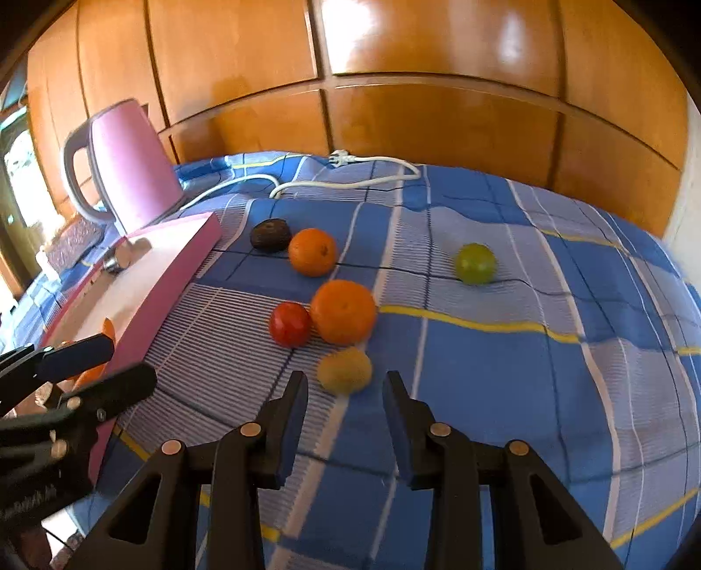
Please work out how wide the small brownish-yellow oval fruit at <344, 372> is. In mm, please.
30 mm.

What's the depth to the small brownish-yellow oval fruit at <344, 372>? In mm, please.
138 mm.

how far away is the pink kettle from the camera in this shot
In mm, please.
300 mm.

